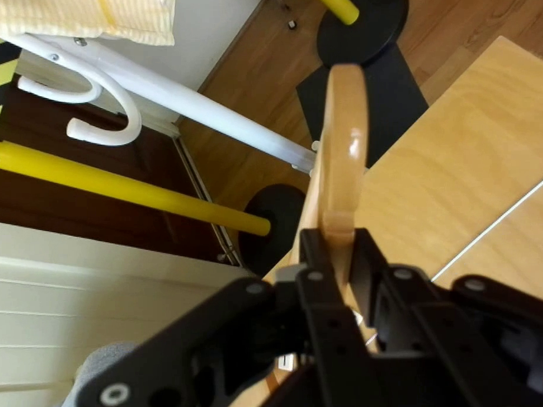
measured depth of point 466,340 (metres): 0.09
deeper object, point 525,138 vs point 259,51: point 259,51
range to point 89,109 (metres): 1.88
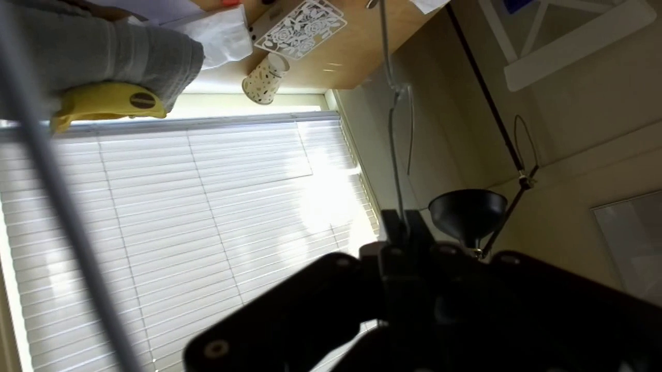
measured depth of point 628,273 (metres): 1.39
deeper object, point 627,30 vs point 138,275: point 627,30
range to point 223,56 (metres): 0.84
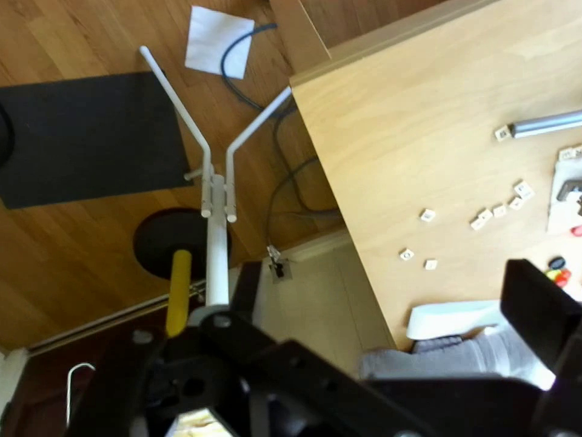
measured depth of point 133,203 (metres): 1.55
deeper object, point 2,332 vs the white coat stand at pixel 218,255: point 2,332
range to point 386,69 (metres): 0.56
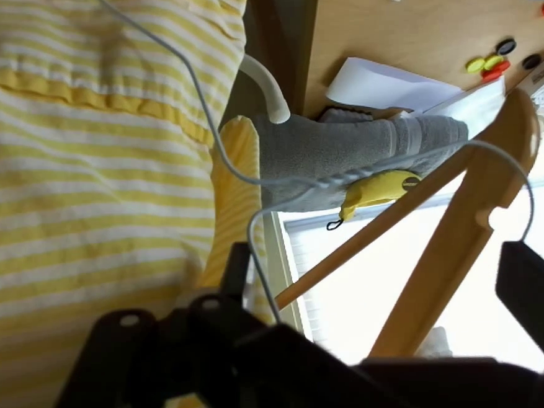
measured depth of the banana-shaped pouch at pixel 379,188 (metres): 0.84
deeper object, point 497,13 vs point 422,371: point 497,13
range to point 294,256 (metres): 1.01
